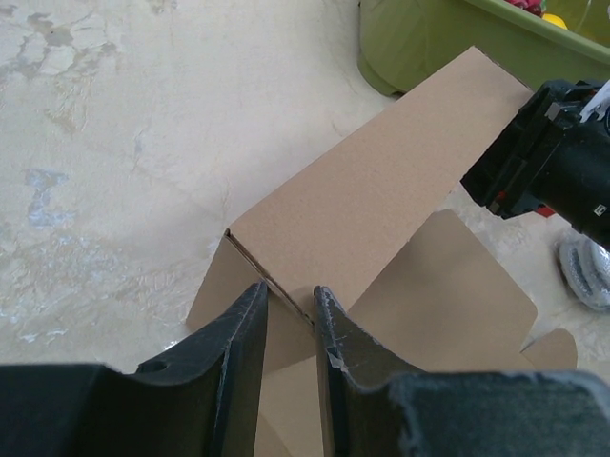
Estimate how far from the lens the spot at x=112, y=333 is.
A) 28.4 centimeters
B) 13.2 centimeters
A
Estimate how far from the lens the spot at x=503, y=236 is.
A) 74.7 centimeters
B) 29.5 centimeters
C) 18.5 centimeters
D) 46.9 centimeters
D
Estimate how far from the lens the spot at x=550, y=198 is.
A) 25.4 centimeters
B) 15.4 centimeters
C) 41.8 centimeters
A
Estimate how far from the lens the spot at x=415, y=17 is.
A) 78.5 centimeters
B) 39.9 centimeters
B
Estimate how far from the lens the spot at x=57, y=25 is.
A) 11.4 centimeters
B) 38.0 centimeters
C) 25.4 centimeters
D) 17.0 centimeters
B
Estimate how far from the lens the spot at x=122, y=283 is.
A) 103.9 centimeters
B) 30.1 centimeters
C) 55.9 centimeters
B
